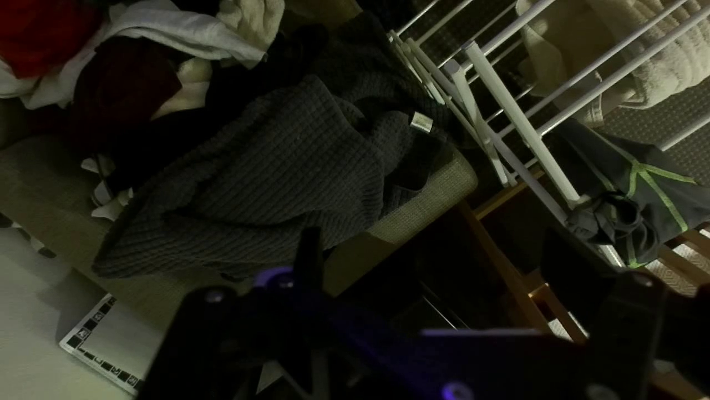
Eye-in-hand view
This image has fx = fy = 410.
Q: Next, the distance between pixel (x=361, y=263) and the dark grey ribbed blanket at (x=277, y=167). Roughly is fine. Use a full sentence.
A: Pixel (x=361, y=263) and the dark grey ribbed blanket at (x=277, y=167) are 381 mm apart.
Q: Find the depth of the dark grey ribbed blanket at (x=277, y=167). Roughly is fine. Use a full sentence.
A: The dark grey ribbed blanket at (x=277, y=167) is at a depth of 641 mm.
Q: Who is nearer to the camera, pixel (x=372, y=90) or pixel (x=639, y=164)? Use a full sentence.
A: The nearer to the camera, of pixel (x=372, y=90) and pixel (x=639, y=164), is pixel (x=639, y=164).
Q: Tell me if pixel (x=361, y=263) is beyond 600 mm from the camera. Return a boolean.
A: True
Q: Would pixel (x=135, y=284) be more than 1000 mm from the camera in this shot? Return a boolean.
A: False
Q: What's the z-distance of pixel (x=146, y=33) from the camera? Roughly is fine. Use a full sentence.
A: From the lens, pixel (x=146, y=33) is about 632 mm away.
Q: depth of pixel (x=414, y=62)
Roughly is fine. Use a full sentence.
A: In camera coordinates, pixel (x=414, y=62) has a depth of 828 mm.
